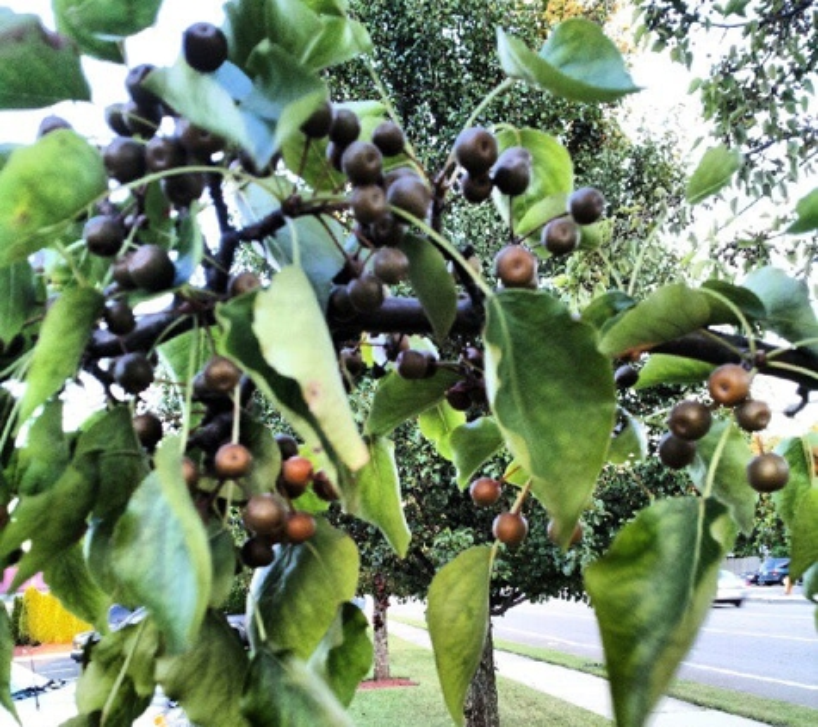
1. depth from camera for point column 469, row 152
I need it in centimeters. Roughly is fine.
39 cm.
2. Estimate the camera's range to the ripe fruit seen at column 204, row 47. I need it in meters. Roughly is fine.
0.37 m.
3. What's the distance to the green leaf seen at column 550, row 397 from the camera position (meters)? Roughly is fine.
0.34 m.
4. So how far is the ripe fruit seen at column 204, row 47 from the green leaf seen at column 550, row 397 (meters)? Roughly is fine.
0.13 m.
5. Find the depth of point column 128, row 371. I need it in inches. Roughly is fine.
15 in.
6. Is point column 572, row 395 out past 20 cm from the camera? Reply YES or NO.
YES.
